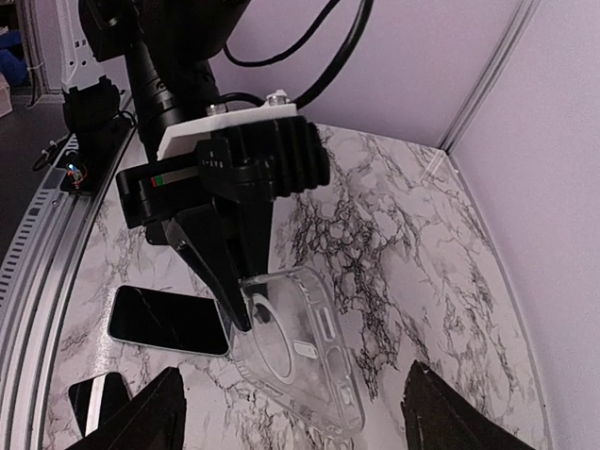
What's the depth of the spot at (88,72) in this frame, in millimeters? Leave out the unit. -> 348
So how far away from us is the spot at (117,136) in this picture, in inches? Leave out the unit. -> 20.0
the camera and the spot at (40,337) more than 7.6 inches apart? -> yes
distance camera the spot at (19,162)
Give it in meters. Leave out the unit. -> 0.427
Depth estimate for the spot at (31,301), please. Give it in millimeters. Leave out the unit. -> 310
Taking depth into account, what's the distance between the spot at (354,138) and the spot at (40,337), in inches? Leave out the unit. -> 26.3
